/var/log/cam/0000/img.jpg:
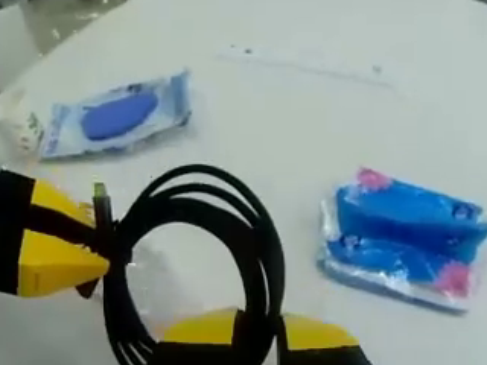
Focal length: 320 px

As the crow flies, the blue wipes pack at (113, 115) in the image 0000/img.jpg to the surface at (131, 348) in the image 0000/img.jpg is 31 centimetres.
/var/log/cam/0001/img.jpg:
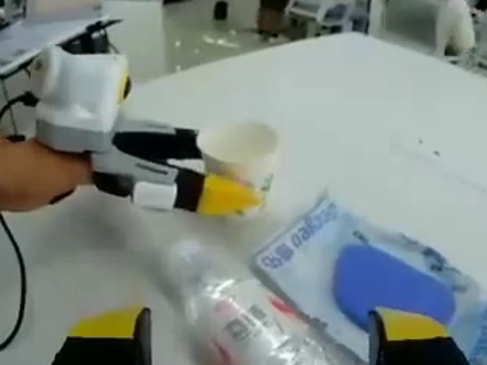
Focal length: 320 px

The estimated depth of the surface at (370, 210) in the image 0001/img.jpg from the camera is 32 centimetres.
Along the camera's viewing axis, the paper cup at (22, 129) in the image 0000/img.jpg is 34 centimetres out.
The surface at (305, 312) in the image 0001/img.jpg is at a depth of 22 centimetres.
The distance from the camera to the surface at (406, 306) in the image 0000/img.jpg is 21 centimetres.
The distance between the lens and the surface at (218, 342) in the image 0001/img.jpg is 17 centimetres.
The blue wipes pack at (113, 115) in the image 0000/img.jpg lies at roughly 38 centimetres from the camera.
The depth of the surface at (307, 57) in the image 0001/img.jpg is 73 centimetres.
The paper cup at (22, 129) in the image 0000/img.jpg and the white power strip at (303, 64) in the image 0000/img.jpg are 39 centimetres apart.
